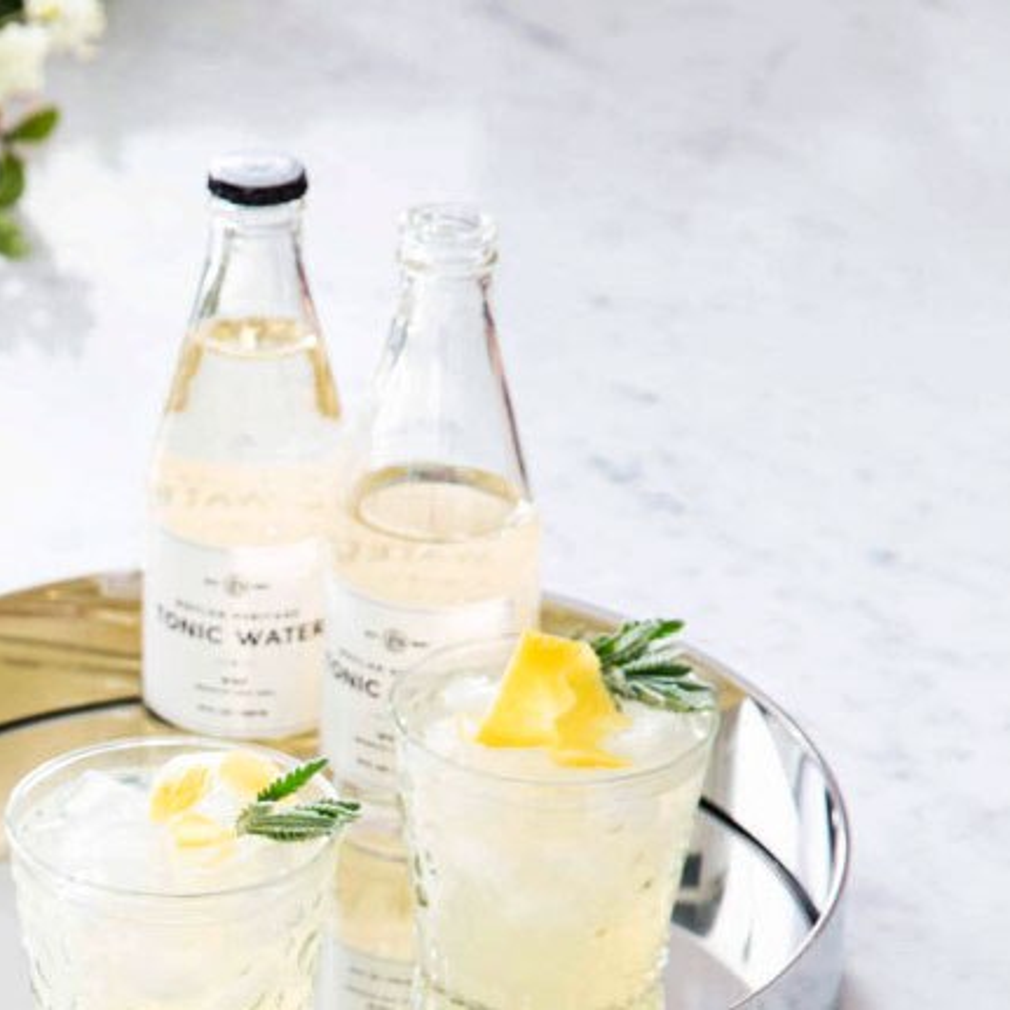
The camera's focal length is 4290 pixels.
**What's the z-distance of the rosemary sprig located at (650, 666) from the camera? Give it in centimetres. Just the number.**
110.6

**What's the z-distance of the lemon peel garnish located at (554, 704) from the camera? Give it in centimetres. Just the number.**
108.9

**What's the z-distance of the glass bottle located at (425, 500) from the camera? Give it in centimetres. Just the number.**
120.9

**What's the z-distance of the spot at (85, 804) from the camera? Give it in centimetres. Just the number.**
110.4

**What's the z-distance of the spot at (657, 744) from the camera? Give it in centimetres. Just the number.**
109.5

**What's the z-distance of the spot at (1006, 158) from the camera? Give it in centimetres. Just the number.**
174.5

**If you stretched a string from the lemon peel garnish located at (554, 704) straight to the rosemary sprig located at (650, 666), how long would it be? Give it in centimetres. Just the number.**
3.3

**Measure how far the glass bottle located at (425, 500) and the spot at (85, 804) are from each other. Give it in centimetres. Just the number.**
16.5

